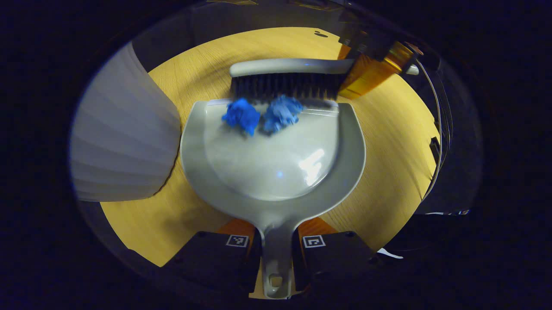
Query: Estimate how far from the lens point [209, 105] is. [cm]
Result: 16.1 cm.
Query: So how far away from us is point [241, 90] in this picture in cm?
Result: 15.3 cm.
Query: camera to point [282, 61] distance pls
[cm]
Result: 10.9 cm.
